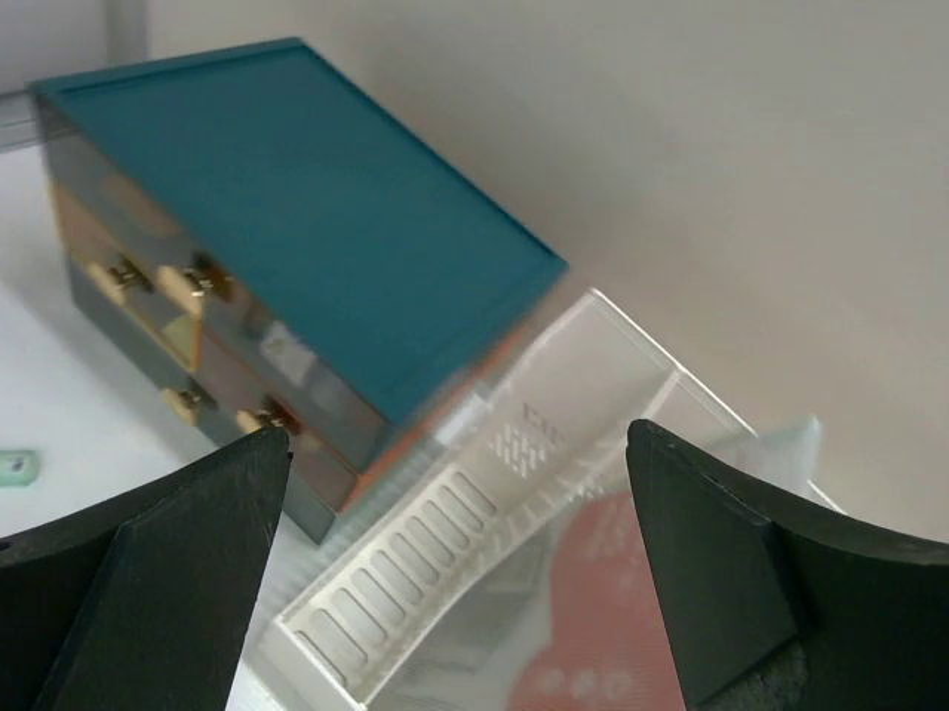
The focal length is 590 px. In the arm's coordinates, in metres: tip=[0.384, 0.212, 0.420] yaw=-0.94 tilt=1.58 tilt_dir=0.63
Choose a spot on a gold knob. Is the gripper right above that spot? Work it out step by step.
Gold knob: at (186, 403)
Where the gripper would land: (323, 619)
Offset right in the image: about -0.112 m
Offset up in the image: about 0.203 m
Image right, in the arm's axes = (cos(yaw), sin(yaw)) = (cos(-0.94), sin(-0.94)) = (0.590, -0.808)
Image up, in the arm's axes = (-sin(yaw), cos(yaw)) = (0.808, 0.590)
Move = offset right * image right + offset up * image up = -0.112 * (0.590, -0.808) + 0.203 * (0.808, 0.590) = (0.098, 0.210) m
Goal = tip + move = (0.384, 0.212) + (0.098, 0.210) = (0.482, 0.422) m
Distance to move = sqrt(0.098^2 + 0.210^2) = 0.232 m
Lined up (within 0.02 m)? 0.232 >= 0.02, so no
